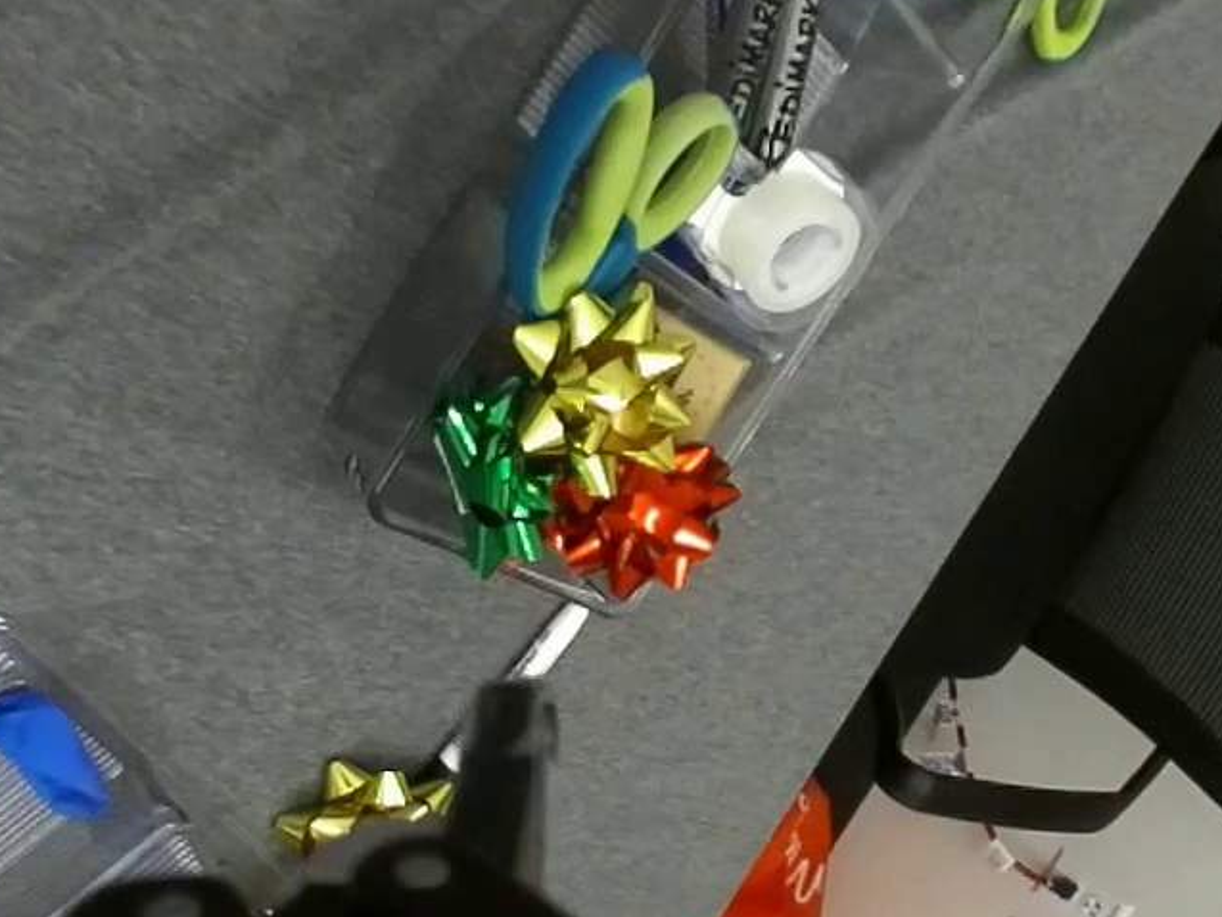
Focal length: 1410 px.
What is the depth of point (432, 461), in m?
0.422
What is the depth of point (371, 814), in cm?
54.7
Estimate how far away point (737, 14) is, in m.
0.416
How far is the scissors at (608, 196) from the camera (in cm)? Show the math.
Actual size ≈ 6.7 cm
Opposite edges: (552, 314), (654, 103)
Size in pixels = √((654 - 552)² + (314 - 103)²) = 234 px
Distance = focal length × actual size / size in pixels = 1410 × 6.7 / 234 = 40.4 cm
